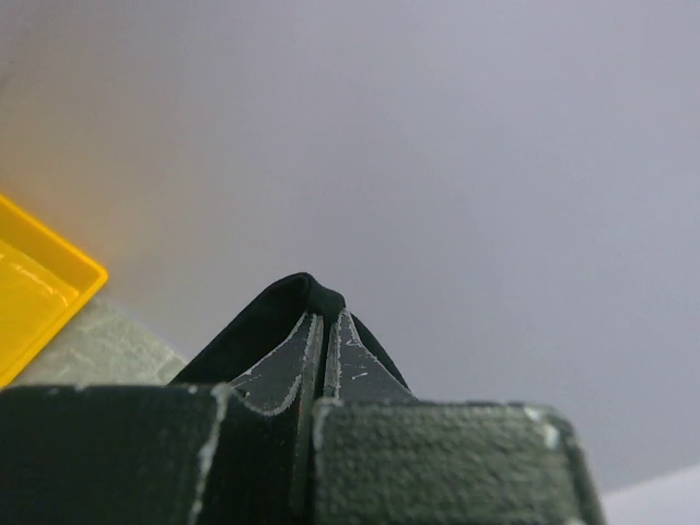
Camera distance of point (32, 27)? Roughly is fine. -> 49 centimetres
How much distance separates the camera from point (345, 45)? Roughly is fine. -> 47 centimetres
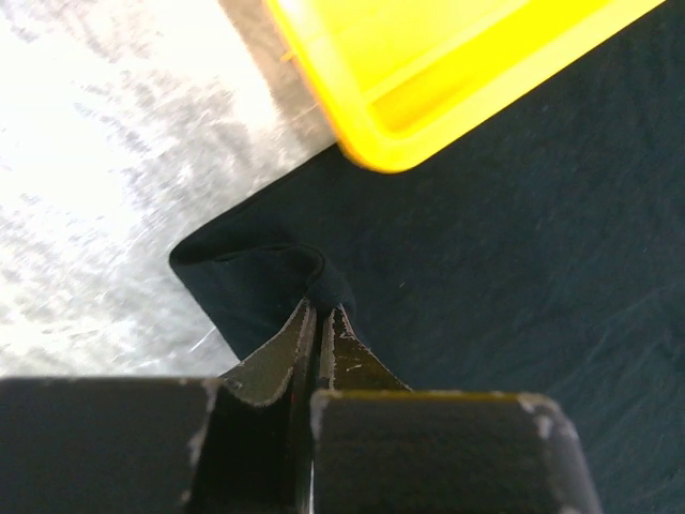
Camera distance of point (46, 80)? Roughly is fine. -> 16 centimetres
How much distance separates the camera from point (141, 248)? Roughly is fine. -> 19 centimetres
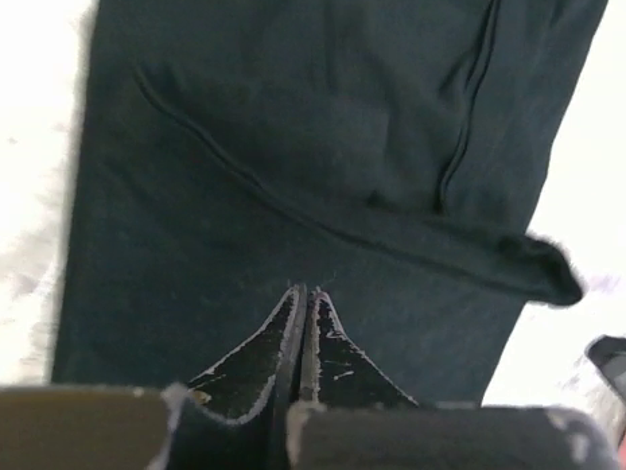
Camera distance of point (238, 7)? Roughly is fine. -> 21 centimetres
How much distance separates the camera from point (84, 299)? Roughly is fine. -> 21 centimetres
